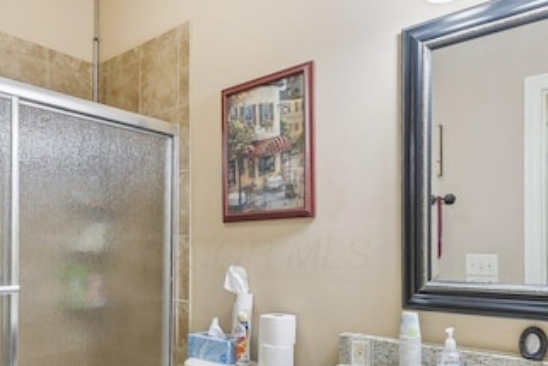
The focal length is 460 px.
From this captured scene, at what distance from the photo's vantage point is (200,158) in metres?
1.95

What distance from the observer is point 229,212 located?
1.78 metres

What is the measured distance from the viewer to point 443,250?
50.3 inches

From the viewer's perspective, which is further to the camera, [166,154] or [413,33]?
[166,154]

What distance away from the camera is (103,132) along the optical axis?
1.85 meters

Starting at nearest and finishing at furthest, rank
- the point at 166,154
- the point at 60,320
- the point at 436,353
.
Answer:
the point at 436,353 → the point at 60,320 → the point at 166,154

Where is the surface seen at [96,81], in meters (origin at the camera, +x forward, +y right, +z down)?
(2.50, -0.94, -0.51)

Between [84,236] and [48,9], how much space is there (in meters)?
1.26

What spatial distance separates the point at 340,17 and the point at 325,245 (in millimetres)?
729

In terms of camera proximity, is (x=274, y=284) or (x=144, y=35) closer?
(x=274, y=284)

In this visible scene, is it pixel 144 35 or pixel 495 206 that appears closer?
pixel 495 206

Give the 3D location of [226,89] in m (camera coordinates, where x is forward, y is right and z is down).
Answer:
(1.86, -0.19, -0.35)

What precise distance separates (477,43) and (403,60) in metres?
0.19

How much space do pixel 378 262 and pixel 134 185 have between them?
1.07 m

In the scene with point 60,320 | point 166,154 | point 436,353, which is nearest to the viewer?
point 436,353

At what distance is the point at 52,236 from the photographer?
64.3 inches

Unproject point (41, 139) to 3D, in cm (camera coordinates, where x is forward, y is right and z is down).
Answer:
(165, -82, -14)

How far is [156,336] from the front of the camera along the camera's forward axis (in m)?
1.91

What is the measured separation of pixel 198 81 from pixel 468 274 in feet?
4.29

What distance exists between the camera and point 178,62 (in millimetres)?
2091

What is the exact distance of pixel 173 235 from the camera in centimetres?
199

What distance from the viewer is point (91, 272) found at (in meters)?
1.73

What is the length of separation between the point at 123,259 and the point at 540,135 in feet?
4.87
